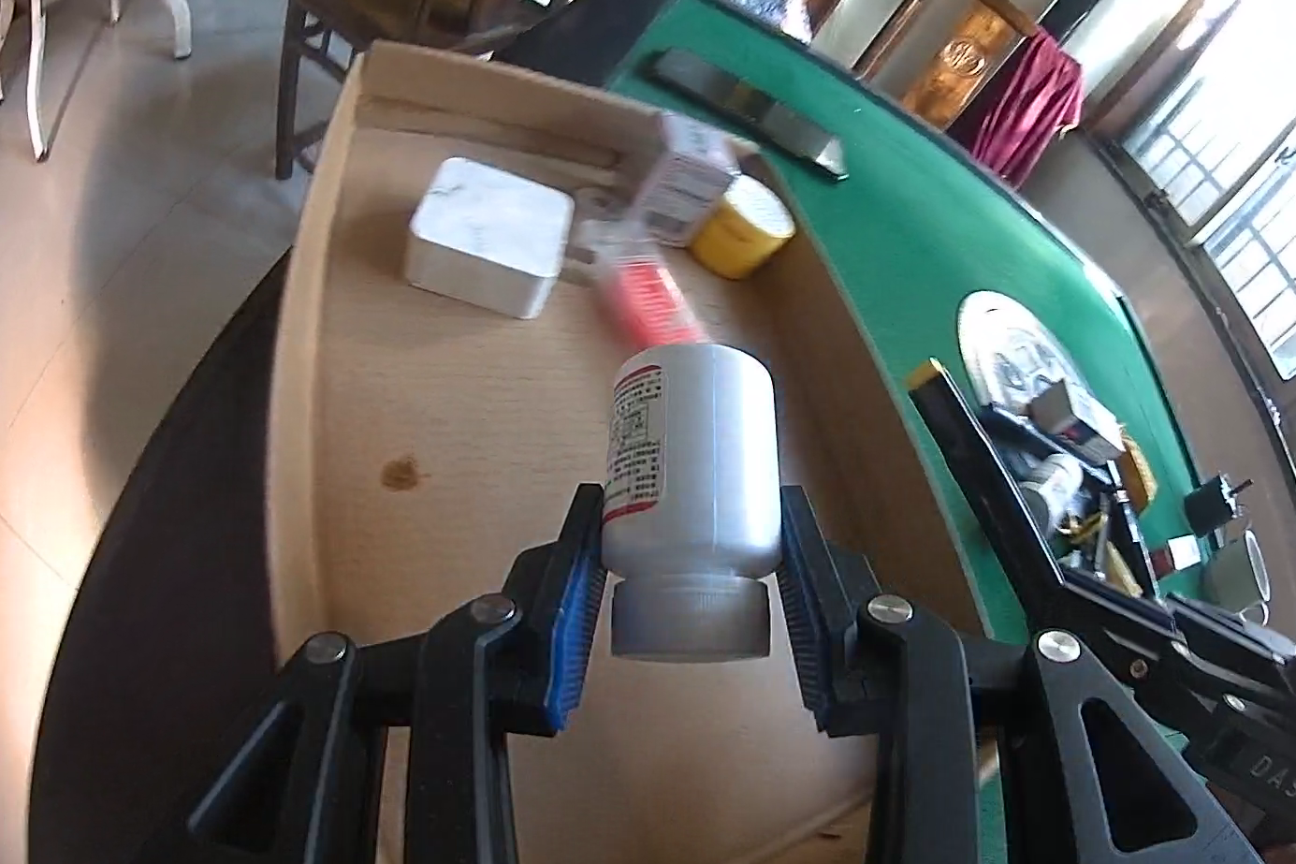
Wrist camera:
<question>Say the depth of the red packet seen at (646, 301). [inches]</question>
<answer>8.1 inches</answer>
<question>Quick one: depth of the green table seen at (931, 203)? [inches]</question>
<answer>19.6 inches</answer>
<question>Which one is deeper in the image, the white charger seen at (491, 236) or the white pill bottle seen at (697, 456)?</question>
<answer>the white charger</answer>
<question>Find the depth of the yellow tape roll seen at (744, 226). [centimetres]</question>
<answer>24.7 centimetres</answer>
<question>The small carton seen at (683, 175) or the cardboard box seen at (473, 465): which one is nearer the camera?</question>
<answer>the cardboard box</answer>
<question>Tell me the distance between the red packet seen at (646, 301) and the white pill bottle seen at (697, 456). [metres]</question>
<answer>0.113 metres</answer>
